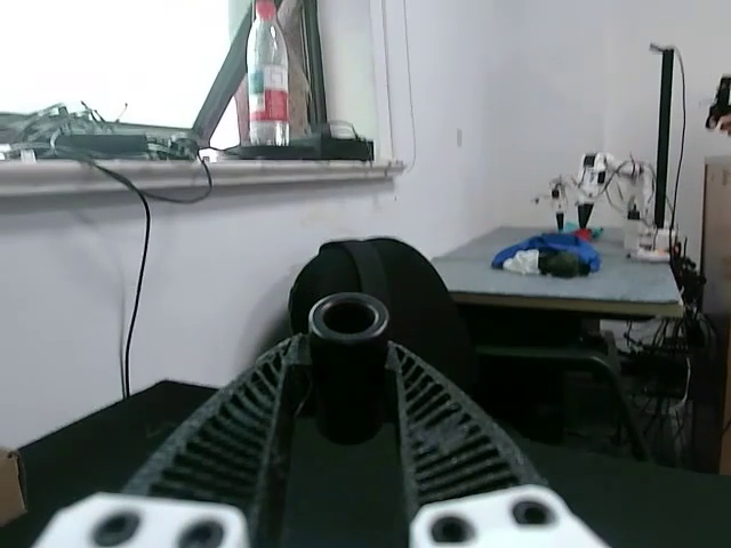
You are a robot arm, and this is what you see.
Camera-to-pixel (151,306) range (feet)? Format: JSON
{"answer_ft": 2}
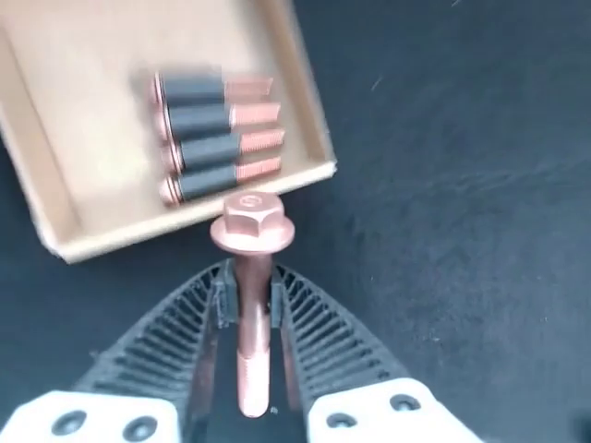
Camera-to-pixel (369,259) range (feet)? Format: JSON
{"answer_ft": 1}
